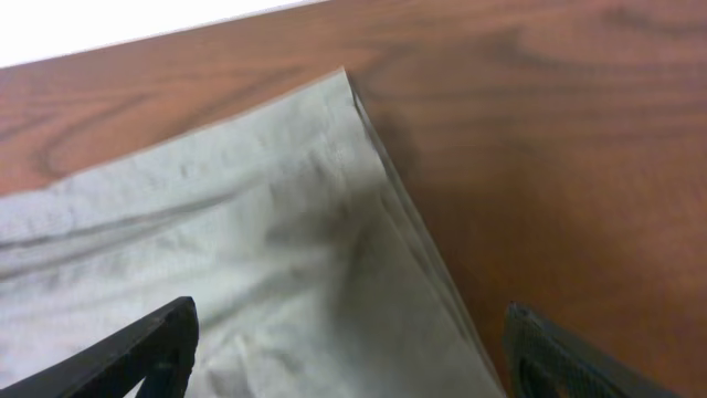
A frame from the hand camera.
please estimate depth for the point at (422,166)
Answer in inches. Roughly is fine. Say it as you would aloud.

Eight inches.

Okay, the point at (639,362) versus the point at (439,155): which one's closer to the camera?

The point at (639,362).

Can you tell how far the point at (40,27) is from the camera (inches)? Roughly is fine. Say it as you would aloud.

Eleven inches.

